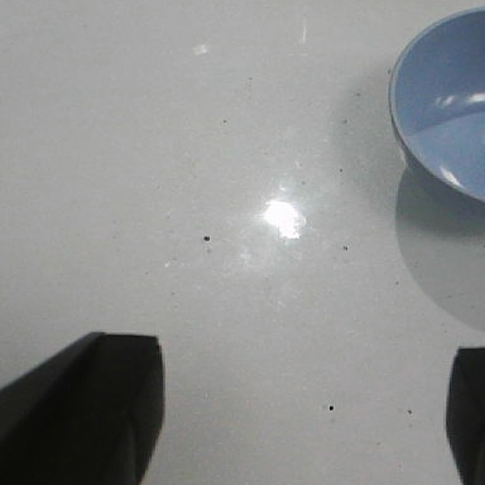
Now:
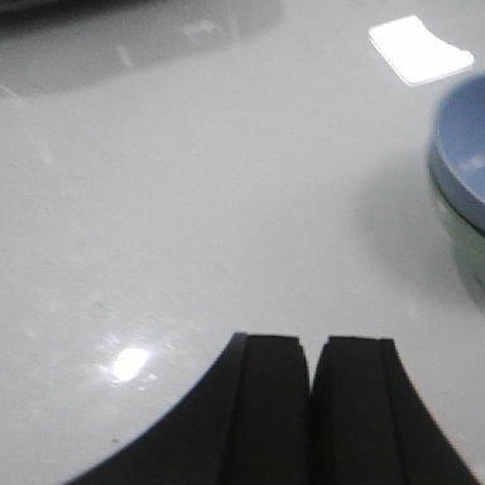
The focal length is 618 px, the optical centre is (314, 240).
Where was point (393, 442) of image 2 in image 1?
on the gripper
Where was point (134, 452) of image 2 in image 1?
on the gripper
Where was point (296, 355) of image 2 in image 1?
on the gripper
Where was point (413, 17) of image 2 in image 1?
out of view
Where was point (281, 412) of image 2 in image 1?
on the gripper
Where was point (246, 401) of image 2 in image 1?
on the gripper
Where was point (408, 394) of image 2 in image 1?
on the gripper
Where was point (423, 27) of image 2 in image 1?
out of view
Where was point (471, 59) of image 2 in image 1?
out of view
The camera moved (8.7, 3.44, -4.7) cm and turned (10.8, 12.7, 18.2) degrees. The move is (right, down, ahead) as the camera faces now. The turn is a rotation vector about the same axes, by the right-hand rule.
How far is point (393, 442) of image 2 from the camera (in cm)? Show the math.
Match in image 1: it moves with the camera, so can't triangulate
Estimated depth ~ 8.4 cm
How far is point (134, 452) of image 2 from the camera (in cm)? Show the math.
Match in image 1: it moves with the camera, so can't triangulate
Estimated depth ~ 7.7 cm
